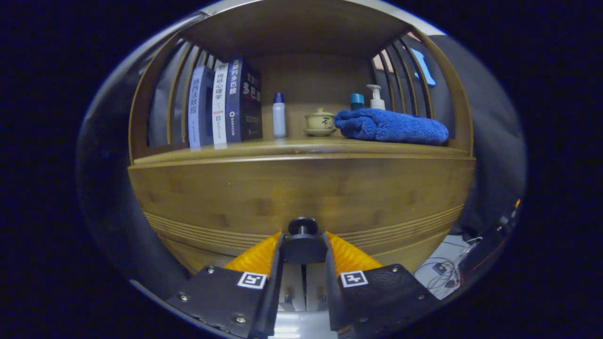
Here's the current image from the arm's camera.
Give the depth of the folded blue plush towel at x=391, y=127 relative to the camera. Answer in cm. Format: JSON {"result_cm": 16.5}
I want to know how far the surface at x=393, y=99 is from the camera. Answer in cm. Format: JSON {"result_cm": 33.4}
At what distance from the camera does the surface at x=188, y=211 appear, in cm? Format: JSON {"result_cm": 13.1}
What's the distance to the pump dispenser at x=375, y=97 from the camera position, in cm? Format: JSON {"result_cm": 35.8}
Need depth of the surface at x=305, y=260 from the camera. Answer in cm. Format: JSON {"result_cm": 10.7}
